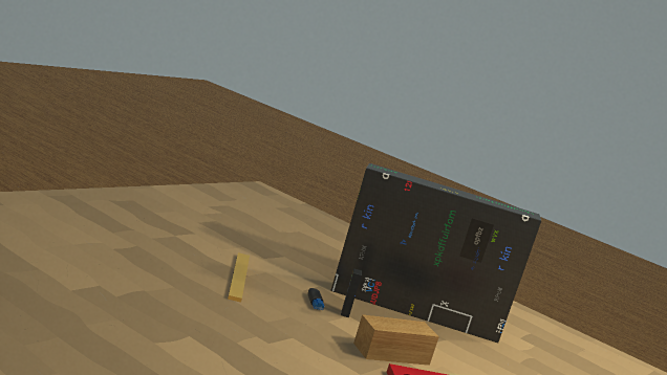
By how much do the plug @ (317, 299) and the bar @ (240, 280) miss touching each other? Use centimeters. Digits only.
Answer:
8.0
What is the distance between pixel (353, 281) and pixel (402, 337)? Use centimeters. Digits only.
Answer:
11.7
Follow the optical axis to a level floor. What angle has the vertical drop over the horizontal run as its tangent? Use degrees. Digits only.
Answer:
13
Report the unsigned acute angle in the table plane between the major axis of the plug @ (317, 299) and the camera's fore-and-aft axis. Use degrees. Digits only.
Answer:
14
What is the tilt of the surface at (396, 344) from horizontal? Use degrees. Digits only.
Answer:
90
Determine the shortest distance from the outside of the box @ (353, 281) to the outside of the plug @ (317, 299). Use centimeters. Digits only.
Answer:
2.3
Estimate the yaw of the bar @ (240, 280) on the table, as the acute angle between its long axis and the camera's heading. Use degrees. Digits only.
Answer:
5
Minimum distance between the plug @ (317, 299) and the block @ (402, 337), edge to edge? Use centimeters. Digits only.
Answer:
8.1
